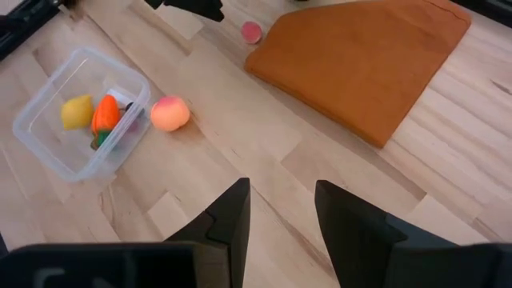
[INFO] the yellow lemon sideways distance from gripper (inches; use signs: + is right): -11.3
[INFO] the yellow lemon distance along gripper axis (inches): 11.7
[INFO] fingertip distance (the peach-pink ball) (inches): 11.3
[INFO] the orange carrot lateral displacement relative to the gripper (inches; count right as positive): -9.1
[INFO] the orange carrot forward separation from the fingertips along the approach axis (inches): 10.9
